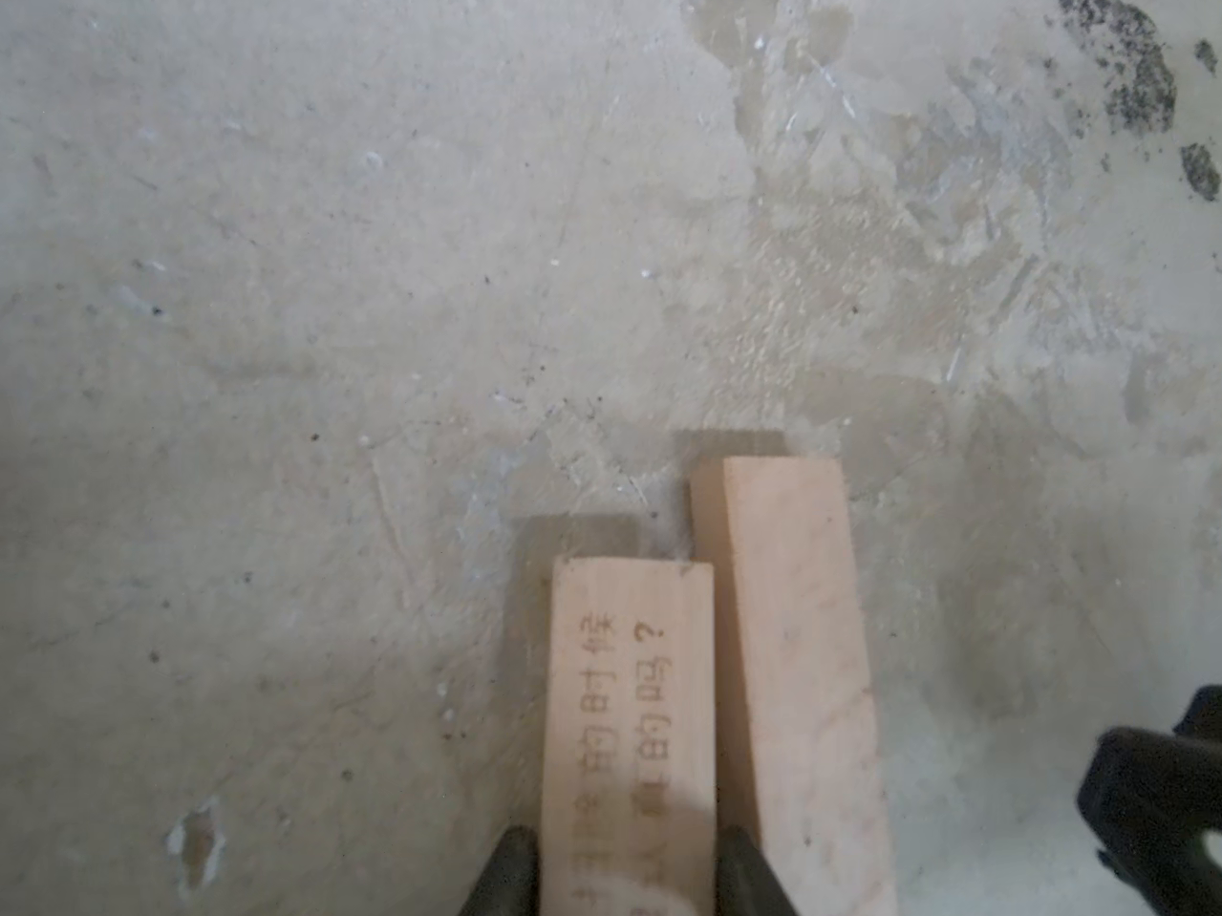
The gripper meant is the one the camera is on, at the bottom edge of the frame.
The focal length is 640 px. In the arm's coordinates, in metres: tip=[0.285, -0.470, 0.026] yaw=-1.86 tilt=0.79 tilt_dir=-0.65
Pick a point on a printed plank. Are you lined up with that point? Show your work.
Printed plank: at (630, 693)
Going straight down, the gripper lands at: (620, 875)
Offset right in the picture ≈ -0.001 m
Offset up in the picture ≈ 0.024 m
Picture right, in the arm's axes = (cos(yaw), sin(yaw)) = (cos(-1.86), sin(-1.86)) = (-0.285, -0.958)
Picture up, in the arm's axes = (-sin(yaw), cos(yaw)) = (0.958, -0.285)
Move = offset right × picture right + offset up × picture up = -0.001 × (-0.285, -0.958) + 0.024 × (0.958, -0.285) = (0.023, -0.006) m
Goal = tip + move = (0.285, -0.470) + (0.023, -0.006) = (0.308, -0.476) m
Distance to move = √(0.023² + (-0.006)²) = 0.024 m
Lined up (within 0.02 m)? 0.024 ≥ 0.02, so no
